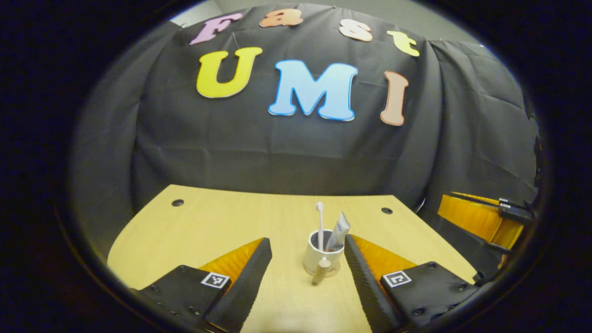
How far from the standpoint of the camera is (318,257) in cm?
28.1

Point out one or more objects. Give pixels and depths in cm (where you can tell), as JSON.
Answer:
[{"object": "cup", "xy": [318, 255], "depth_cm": 27.9}, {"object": "toothpaste", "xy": [338, 233]}, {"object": "toothbrush", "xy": [320, 223]}, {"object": "coaster", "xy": [334, 270], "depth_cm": 30.2}, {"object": "worktop", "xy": [209, 228], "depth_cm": 42.1}]

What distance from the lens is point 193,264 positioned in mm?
262

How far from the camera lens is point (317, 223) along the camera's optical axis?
0.52 m

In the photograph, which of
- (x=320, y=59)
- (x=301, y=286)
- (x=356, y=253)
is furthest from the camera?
(x=320, y=59)

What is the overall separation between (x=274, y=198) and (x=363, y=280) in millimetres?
626

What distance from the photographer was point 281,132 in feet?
2.48

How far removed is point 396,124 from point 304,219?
2.265ft

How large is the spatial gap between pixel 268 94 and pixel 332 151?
45.1cm

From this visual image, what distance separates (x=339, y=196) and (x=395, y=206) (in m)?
0.29

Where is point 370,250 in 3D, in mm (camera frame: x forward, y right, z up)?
(98, 58, -74)

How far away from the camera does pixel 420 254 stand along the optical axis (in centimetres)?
31.6

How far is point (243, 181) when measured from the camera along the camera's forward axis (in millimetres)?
826

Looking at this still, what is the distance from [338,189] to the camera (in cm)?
85.3

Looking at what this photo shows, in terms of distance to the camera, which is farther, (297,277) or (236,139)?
(236,139)

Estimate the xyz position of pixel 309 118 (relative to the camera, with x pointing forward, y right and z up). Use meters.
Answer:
(0.734, 0.062, 0.265)

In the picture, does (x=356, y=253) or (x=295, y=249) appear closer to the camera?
(x=356, y=253)

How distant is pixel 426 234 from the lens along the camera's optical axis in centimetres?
40.5
